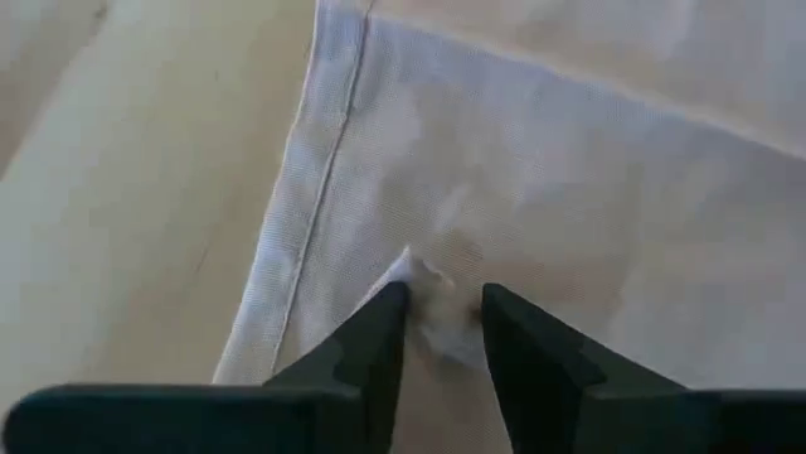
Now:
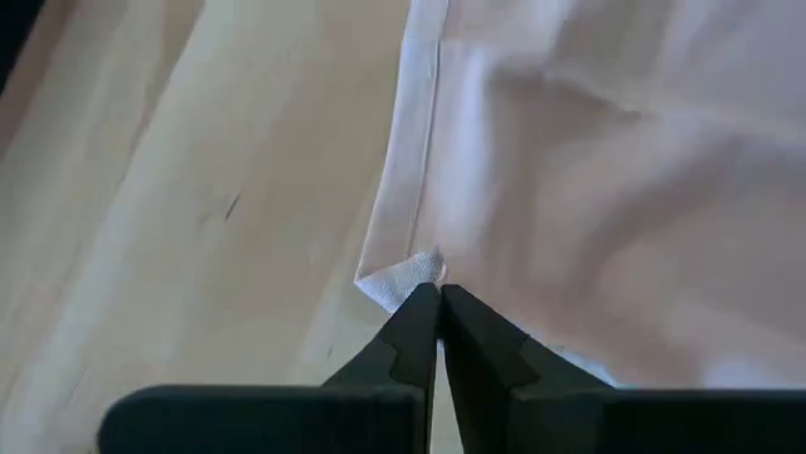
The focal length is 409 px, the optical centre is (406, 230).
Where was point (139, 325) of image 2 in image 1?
out of view
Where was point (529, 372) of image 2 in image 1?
on the gripper
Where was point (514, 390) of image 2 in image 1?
on the gripper
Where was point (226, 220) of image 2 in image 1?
out of view
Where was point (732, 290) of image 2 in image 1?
out of view
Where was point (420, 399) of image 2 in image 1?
on the gripper
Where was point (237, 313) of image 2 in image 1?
out of view
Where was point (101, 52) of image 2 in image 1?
out of view
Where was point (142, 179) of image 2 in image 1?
out of view
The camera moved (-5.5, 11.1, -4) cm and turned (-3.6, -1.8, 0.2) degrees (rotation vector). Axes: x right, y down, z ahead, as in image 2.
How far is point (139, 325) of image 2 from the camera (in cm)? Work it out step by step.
Match in image 1: out of view, so can't triangulate
Depth ≈ 15.3 cm
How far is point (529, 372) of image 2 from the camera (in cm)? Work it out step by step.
Match in image 1: it moves with the camera, so can't triangulate
Depth ≈ 6.1 cm
